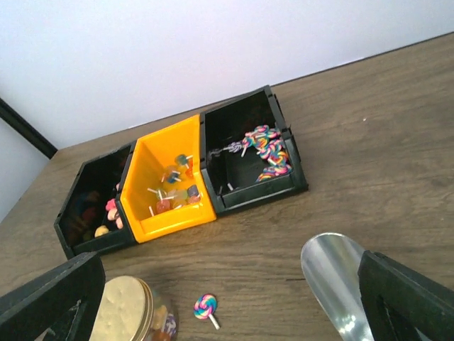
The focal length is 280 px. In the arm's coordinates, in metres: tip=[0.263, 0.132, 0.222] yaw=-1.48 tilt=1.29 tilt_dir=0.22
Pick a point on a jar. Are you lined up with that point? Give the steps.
Jar: pixel (133, 312)
Where the gripper would land if it went straight down: below the picture
Error right in the picture ≈ -0.161 m
Error up in the picture ≈ 0.054 m
Picture right, in the arm's axes = (cos(yaw), sin(yaw)) = (cos(-1.48), sin(-1.48)) = (0.091, -0.996)
Picture up, in the arm's axes = (-sin(yaw), cos(yaw)) = (0.996, 0.091)
Move = error right * picture right + error up * picture up = -0.161 * (0.091, -0.996) + 0.054 * (0.996, 0.091) = (0.039, 0.165) m
New position = tip + move = (0.263, 0.132) + (0.039, 0.165) = (0.302, 0.297) m
Distance to move = sqrt(0.039^2 + 0.165^2) = 0.170 m
Lined up (within 0.02 m)? 0.170 >= 0.02, so no
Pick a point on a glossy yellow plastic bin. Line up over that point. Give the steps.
Glossy yellow plastic bin: pixel (157, 149)
Where the gripper would land if it went straight down: below the picture
Error right in the picture ≈ -0.202 m
Error up in the picture ≈ 0.334 m
Picture right, in the arm's axes = (cos(yaw), sin(yaw)) = (cos(-1.48), sin(-1.48)) = (0.091, -0.996)
Picture up, in the arm's axes = (-sin(yaw), cos(yaw)) = (0.996, 0.091)
Move = error right * picture right + error up * picture up = -0.202 * (0.091, -0.996) + 0.334 * (0.996, 0.091) = (0.314, 0.232) m
New position = tip + move = (0.263, 0.132) + (0.314, 0.232) = (0.577, 0.364) m
Distance to move = sqrt(0.314^2 + 0.232^2) = 0.390 m
Already lined up (within 0.02 m)? 0.390 >= 0.02, so no
